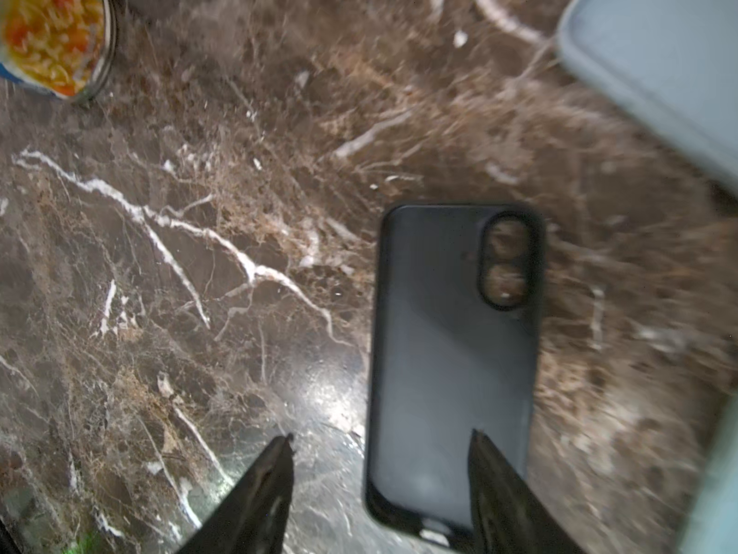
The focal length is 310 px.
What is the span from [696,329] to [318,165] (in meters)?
0.18

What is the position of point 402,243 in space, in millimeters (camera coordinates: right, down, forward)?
(16, -15, 150)

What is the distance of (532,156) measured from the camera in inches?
5.17

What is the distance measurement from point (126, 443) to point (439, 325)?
24.1 cm

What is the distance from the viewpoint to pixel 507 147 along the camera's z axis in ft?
0.44

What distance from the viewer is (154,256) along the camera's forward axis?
0.21m

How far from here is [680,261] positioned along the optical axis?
0.12m

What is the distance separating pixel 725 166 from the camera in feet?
0.35

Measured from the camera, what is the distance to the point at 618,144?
0.395ft

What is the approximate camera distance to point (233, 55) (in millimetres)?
184

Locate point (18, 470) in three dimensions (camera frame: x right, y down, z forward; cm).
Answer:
(-30.3, 15.6, 27.9)

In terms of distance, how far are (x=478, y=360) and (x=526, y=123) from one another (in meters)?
0.10

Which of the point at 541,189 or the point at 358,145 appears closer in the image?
the point at 541,189

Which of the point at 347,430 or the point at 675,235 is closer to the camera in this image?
the point at 675,235

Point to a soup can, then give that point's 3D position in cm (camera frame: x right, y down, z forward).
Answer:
(51, 42), at (-19.1, -13.2, 19.3)

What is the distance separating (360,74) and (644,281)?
0.15 metres

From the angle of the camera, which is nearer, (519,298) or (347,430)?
(519,298)

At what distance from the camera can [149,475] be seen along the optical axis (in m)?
0.22
